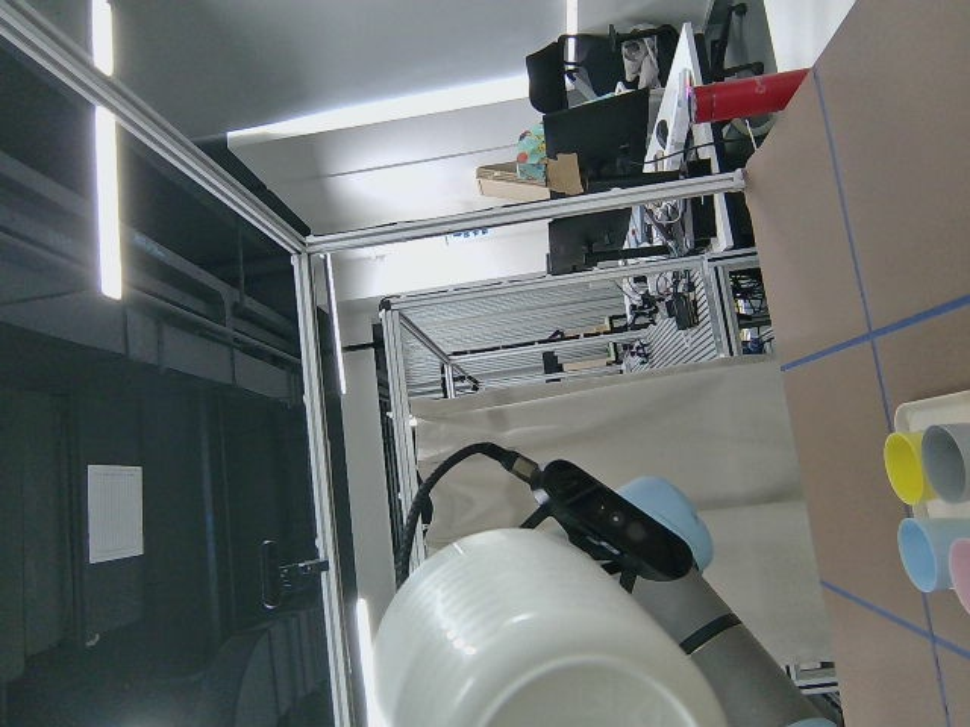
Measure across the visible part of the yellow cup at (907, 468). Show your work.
Actual size ≈ 7.5 cm
Endpoints: (899, 431), (914, 502)
Size in pixels = √((914 - 899)² + (502 - 431)²) = 73 px
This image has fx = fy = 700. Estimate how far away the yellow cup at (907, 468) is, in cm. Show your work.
Distance from the camera = focal length × actual size / size in pixels = 700 × 7.5 / 73 = 71.9 cm
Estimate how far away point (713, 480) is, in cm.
187.8
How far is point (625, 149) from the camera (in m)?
2.230
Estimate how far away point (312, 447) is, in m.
1.379
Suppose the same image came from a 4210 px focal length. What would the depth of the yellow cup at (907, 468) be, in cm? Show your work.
Distance from the camera = focal length × actual size / size in pixels = 4210 × 7.5 / 73 = 432.5 cm
